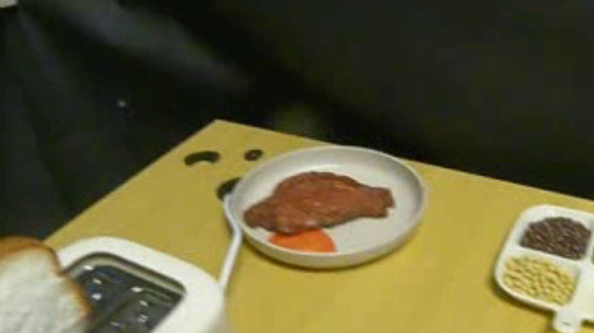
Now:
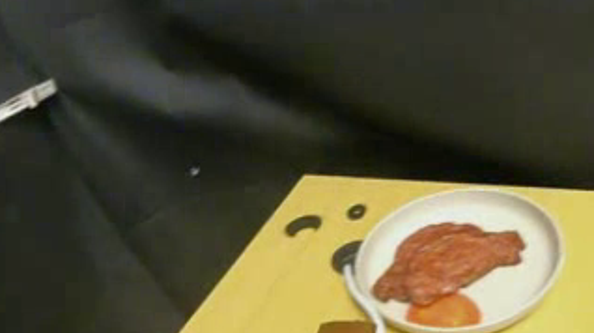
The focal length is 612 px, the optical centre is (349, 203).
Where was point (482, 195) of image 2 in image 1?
[367, 156]
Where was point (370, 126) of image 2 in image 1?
[283, 82]
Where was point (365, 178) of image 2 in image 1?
[267, 130]
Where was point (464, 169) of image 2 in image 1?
[359, 135]
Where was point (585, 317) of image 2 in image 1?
[432, 269]
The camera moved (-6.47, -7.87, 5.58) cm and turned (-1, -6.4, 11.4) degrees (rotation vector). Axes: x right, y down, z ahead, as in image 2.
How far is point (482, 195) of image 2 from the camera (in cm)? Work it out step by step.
Match in image 1: (367, 156)
Lens distortion: too large to triangulate
Depth by eye ≈ 67.7 cm
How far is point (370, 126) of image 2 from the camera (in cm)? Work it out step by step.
Match in image 1: (283, 82)
Lens distortion: too large to triangulate
Depth by eye ≈ 77.9 cm
